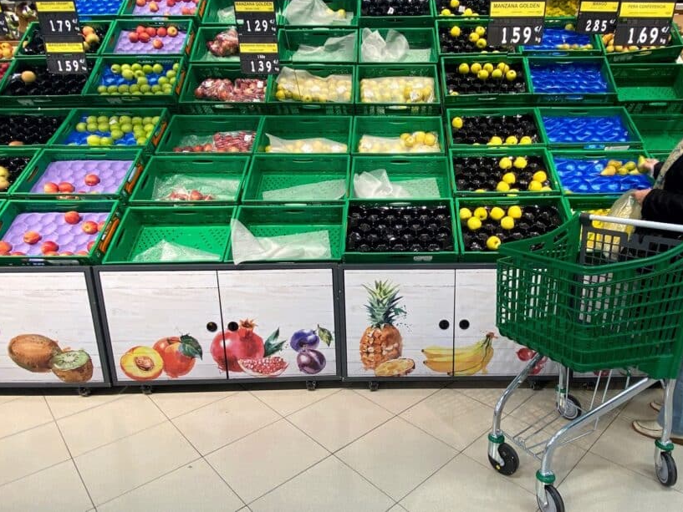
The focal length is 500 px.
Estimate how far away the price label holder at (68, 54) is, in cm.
307.0
